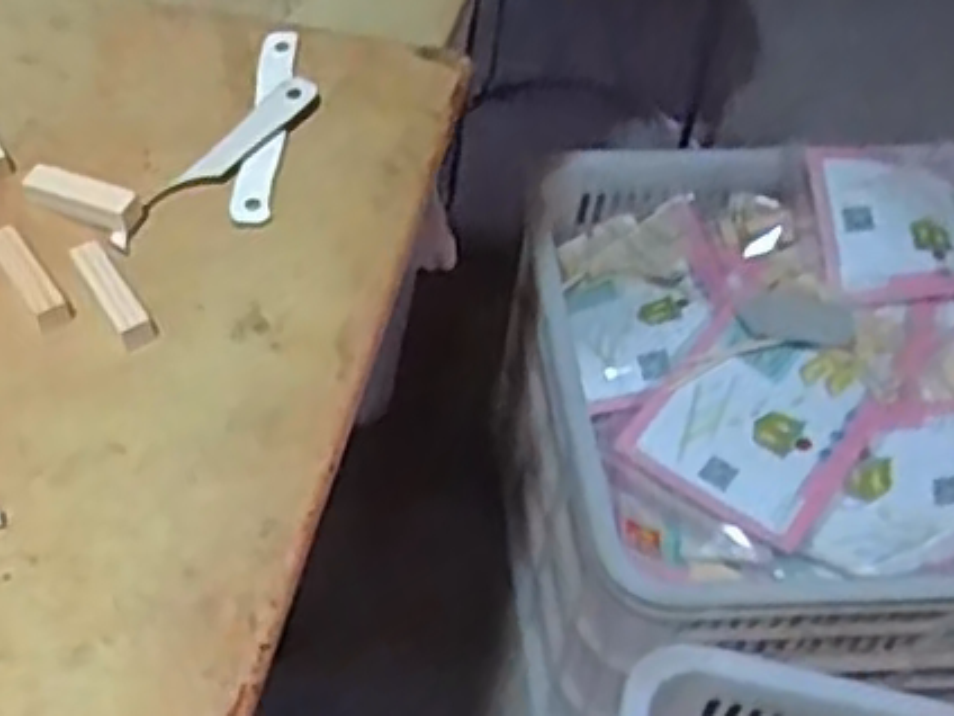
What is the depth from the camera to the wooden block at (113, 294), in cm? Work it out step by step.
Edges: (80, 244), (146, 342)
True size parallel to the image plane ≈ 3.6 cm
Size in the image = √((146 − 80)² + (342 − 244)²) = 118 px
Focal length ≈ 1290 px
Depth = focal length × true size / size in the image = 1290 × 3.6 / 118 = 39.4 cm
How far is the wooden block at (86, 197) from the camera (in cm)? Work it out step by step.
Edges: (21, 180), (135, 216)
True size parallel to the image plane ≈ 3.9 cm
Size in the image = √((135 − 21)² + (216 − 180)²) = 120 px
Depth = focal length × true size / size in the image = 1290 × 3.9 / 120 = 41.9 cm
